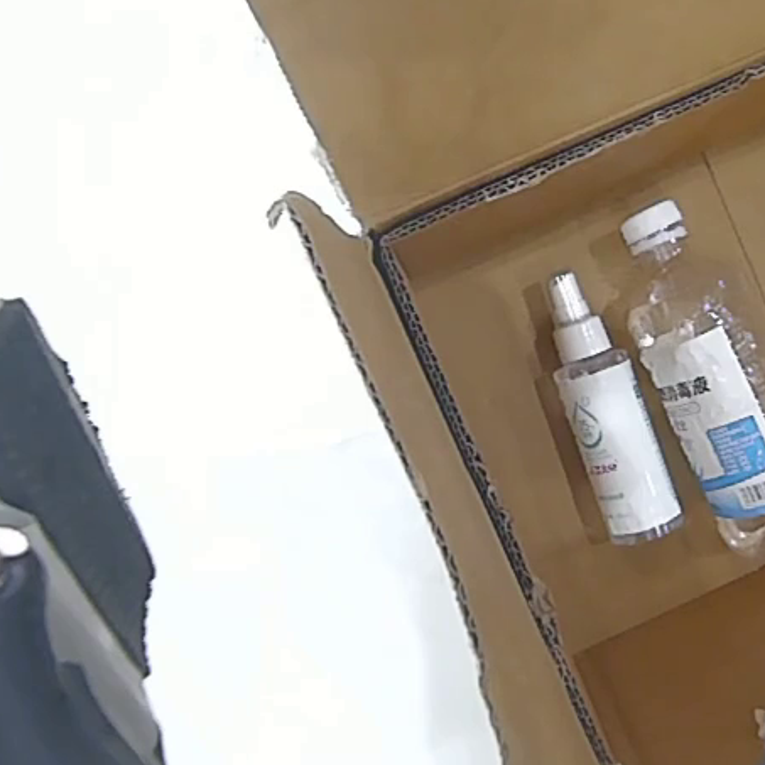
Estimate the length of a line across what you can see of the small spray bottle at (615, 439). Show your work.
Real size ~ 14.1 cm
Endpoints: (557, 272), (651, 540)
Size in the image = sqrt((651 - 557)**2 + (540 - 272)**2) = 284 px
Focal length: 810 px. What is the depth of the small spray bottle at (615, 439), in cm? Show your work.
Depth = focal length * real size / size in the image = 810 * 14.1 / 284 = 40.2 cm
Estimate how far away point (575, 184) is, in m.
0.348
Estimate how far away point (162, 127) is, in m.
0.437
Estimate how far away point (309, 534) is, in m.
0.436
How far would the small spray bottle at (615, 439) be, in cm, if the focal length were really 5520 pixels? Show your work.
Depth = focal length * real size / size in the image = 5520 * 14.1 / 284 = 274.1 cm
